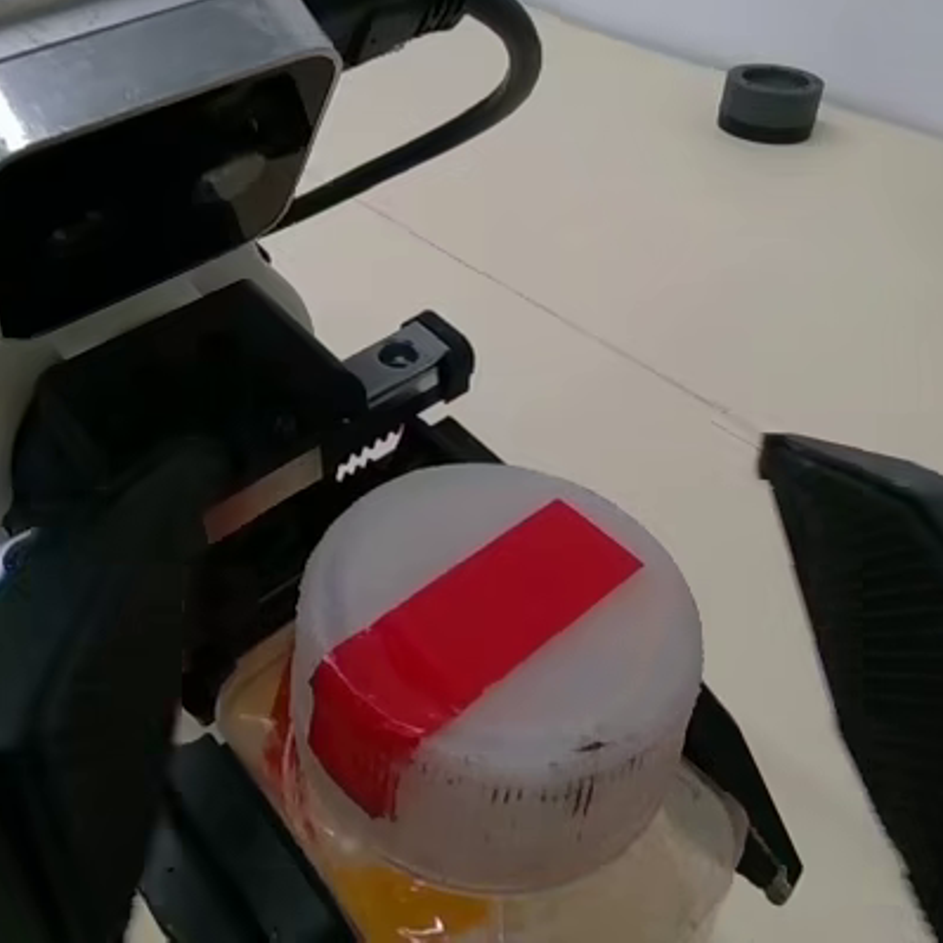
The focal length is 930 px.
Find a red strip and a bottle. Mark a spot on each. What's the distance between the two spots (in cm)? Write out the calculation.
Red strip: at (391, 684), depth ≈ 8.7 cm
Bottle: at (459, 729), depth ≈ 8.3 cm
Offset in the image plane ≈ 0.7 cm
Depth offset = 8.7 - 8.3 = 0.4 cm
Total distance = sqrt(offset in the image plane^2 + depth offset^2) = sqrt(0.7^2 + 0.4^2) = 0.8 cm
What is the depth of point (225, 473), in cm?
11.7
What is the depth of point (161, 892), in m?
0.103
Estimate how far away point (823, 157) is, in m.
0.562
